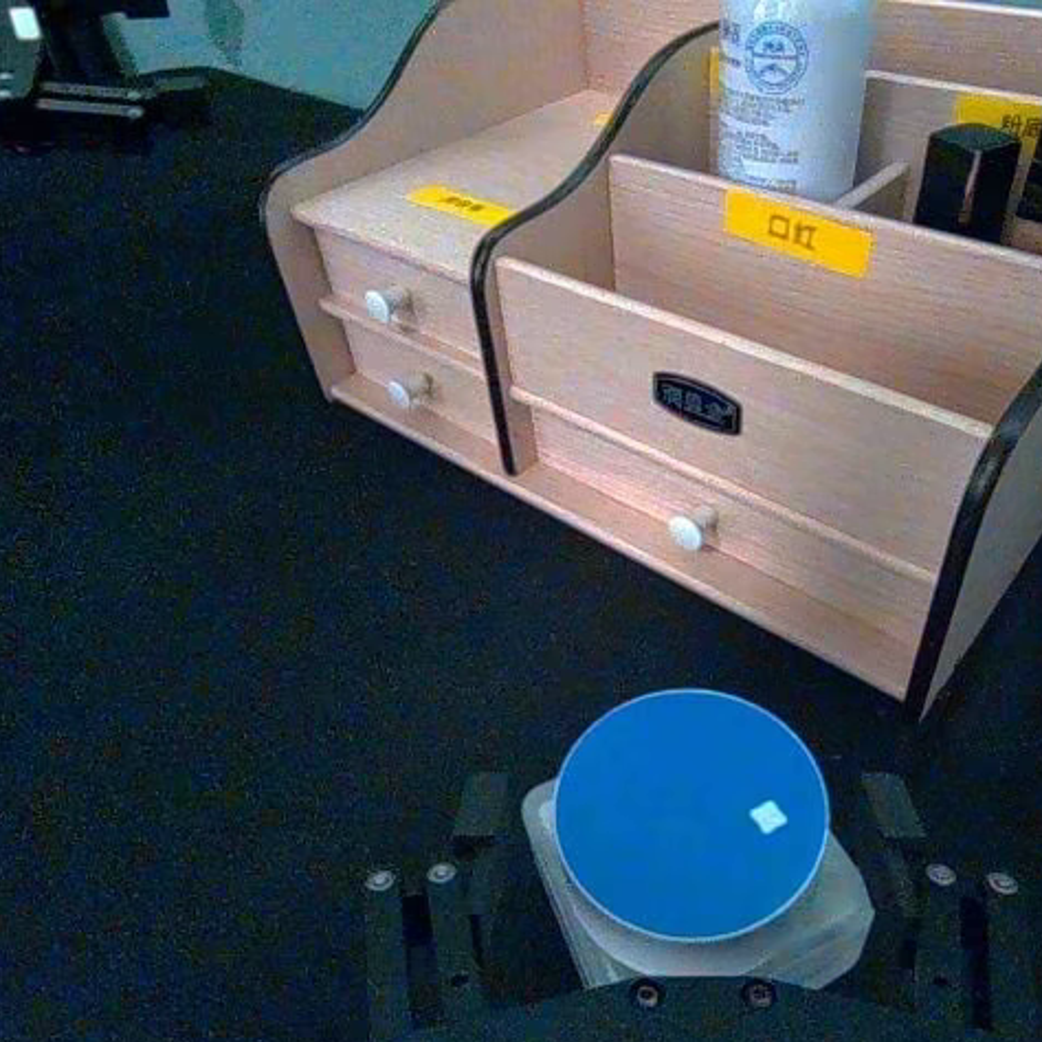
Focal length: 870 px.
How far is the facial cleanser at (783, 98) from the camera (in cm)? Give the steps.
Real size ≈ 4.2 cm
Endpoints: (720, 98), (863, 100)
Size in pixels = √((863 − 720)² + (100 − 98)²) = 143 px
Distance = focal length × real size / size in pixels = 870 × 4.2 / 143 = 25.6 cm
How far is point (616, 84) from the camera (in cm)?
40.7
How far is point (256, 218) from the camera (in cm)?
52.6
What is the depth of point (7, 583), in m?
0.301
